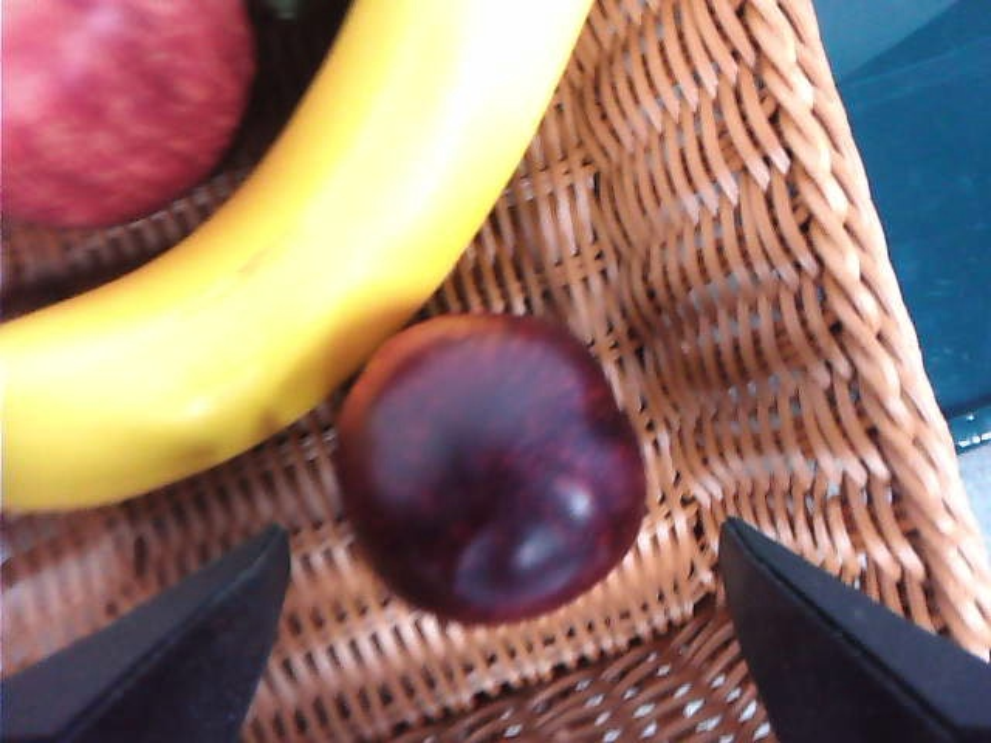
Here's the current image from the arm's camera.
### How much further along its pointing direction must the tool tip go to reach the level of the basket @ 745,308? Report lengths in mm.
About 38 millimeters.

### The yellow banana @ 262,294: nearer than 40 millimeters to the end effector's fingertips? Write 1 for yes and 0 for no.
0

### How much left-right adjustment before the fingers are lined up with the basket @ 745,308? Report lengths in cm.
About 4.9 centimeters to the right, I think.

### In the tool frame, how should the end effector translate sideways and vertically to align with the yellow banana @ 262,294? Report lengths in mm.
Go 46 millimeters to the left and 39 millimeters up.

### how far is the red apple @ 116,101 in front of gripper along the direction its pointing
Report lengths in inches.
Still 0.7 inches.

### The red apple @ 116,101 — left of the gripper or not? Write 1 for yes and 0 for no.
1

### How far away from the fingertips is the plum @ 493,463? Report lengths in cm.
That's about 1.8 centimeters.

